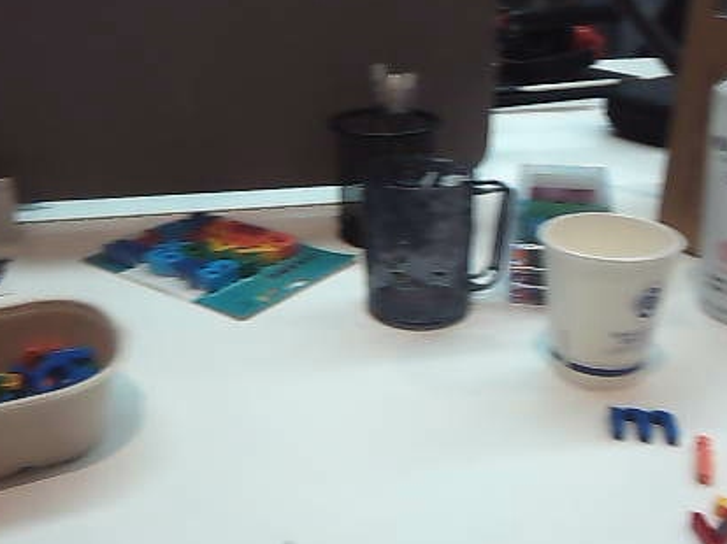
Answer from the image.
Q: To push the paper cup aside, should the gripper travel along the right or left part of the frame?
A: right
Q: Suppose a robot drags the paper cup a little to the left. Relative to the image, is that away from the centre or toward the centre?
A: toward the centre
